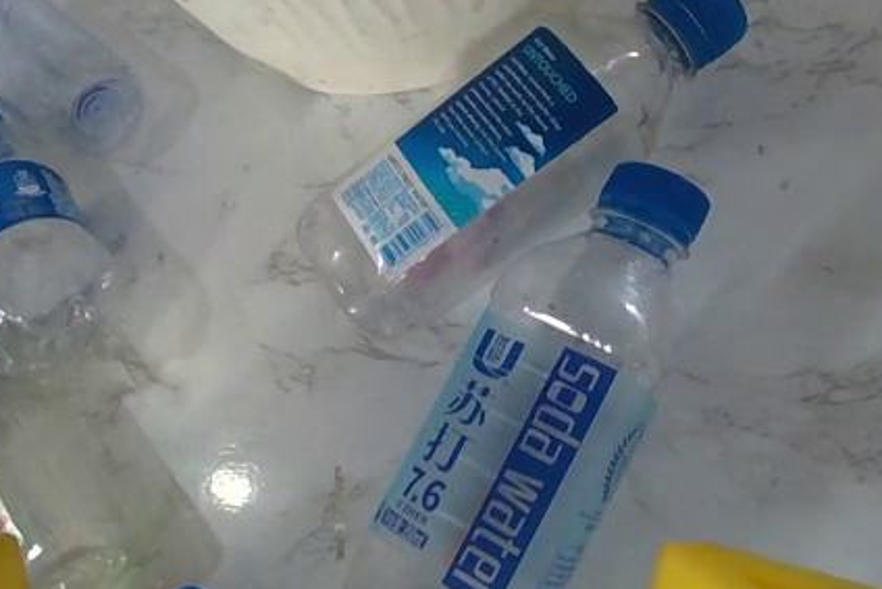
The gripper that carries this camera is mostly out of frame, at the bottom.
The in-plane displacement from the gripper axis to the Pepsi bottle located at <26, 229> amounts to 0.128 m left and 0.052 m down.
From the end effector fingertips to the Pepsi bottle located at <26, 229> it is 0.273 m.
